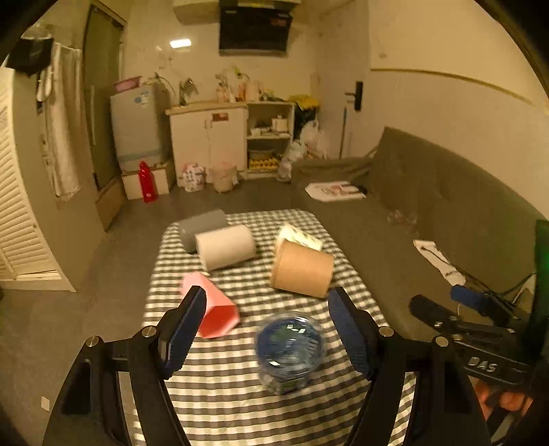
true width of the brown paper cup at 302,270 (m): 0.09
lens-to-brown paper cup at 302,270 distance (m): 0.30
